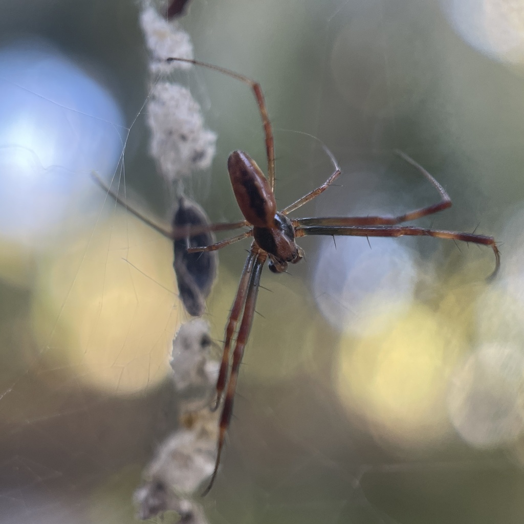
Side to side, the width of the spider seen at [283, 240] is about 2.1 cm.
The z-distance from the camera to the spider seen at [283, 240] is 3.0 cm.
